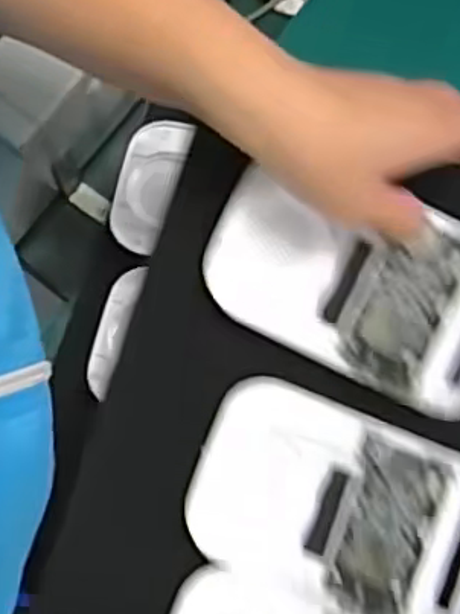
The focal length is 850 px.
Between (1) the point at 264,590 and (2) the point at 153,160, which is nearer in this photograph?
(1) the point at 264,590

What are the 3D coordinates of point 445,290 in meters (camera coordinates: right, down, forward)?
(0.121, -0.010, 0.493)

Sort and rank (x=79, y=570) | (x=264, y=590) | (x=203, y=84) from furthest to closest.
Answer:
(x=79, y=570) → (x=264, y=590) → (x=203, y=84)

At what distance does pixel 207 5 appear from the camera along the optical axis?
374 mm

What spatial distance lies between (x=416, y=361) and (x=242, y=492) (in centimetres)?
12.3

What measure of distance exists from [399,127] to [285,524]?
0.22 meters

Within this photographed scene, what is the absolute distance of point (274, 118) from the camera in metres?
0.39

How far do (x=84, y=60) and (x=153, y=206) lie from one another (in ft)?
0.69

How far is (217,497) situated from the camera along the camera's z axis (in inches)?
18.07

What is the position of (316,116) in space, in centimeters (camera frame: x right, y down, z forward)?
(3.9, -8.8, 39.4)

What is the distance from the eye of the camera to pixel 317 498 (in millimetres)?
483

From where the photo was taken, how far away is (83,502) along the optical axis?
595 millimetres

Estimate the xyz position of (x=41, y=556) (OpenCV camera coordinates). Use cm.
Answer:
(-11.7, 15.5, 52.8)

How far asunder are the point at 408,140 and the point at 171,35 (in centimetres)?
13.0

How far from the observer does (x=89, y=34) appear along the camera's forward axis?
36.3 cm

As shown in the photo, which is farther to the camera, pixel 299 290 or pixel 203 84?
pixel 299 290

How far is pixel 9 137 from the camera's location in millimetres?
514

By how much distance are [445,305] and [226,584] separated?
0.638 ft

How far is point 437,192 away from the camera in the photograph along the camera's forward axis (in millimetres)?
486

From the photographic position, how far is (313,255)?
1.586ft

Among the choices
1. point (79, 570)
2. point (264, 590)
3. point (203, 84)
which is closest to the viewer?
point (203, 84)

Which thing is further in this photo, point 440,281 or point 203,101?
point 440,281

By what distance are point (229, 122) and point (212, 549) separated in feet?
0.72
